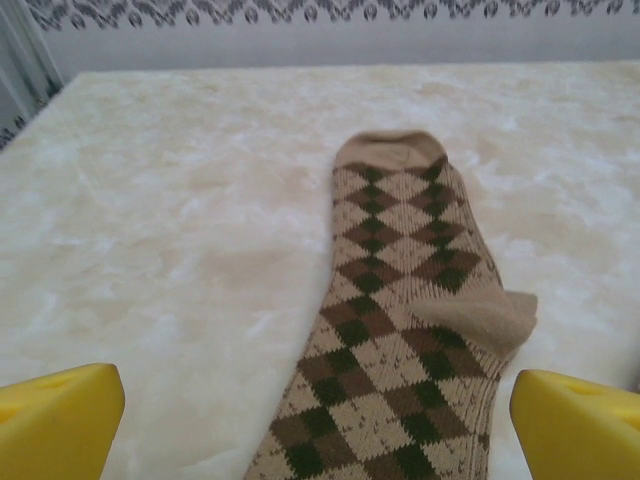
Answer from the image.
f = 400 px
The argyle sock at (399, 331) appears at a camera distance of 0.178 m.
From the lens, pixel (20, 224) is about 0.257 m away.
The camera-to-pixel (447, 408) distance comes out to 0.158 m.
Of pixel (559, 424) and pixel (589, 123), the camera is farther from pixel (589, 123).
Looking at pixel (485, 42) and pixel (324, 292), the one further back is pixel (485, 42).
